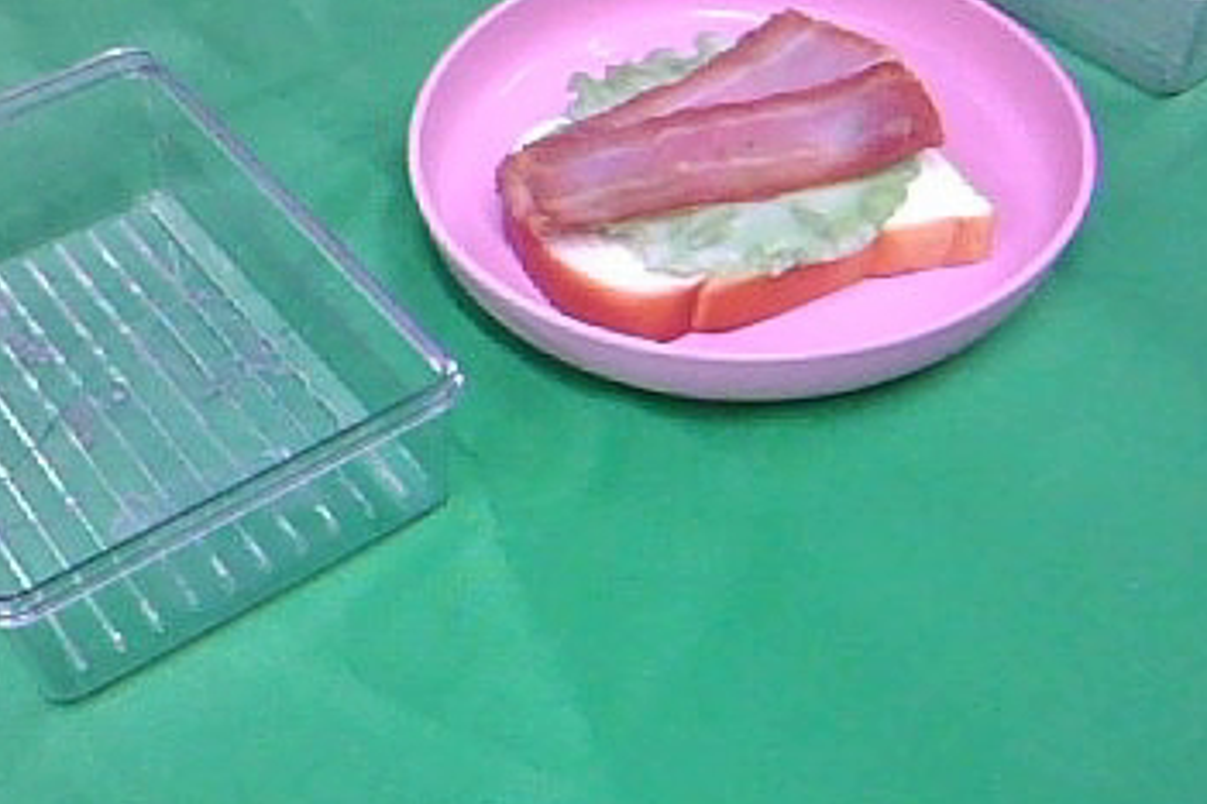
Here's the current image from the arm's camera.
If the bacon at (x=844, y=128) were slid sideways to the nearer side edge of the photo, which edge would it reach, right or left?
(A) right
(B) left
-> A
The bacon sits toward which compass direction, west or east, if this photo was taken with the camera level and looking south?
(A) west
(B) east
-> A
